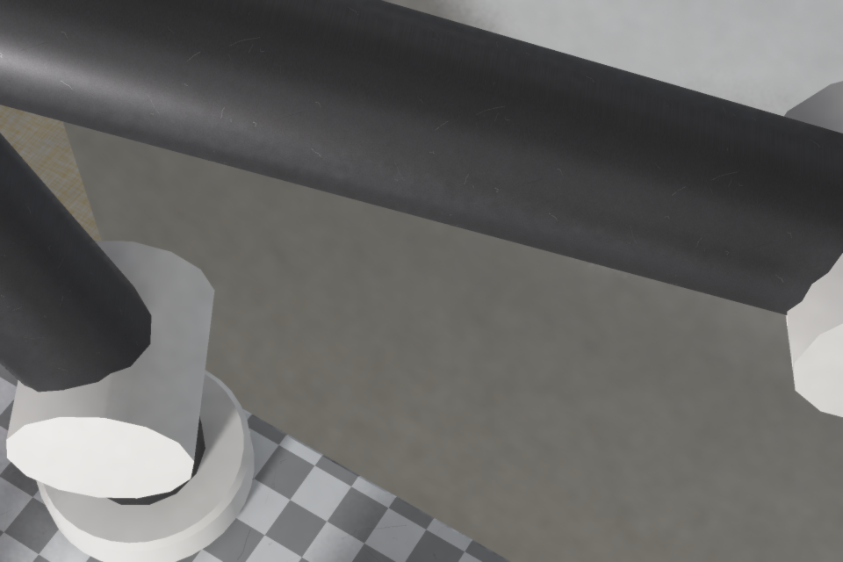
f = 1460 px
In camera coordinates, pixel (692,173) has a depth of 0.579 m.
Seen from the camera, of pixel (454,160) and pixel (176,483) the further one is pixel (176,483).
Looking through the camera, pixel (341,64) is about 0.559 m away.
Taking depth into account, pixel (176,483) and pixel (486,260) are 0.538 m apart.
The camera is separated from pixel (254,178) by 1.465 m.
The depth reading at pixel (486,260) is 1.336 m.
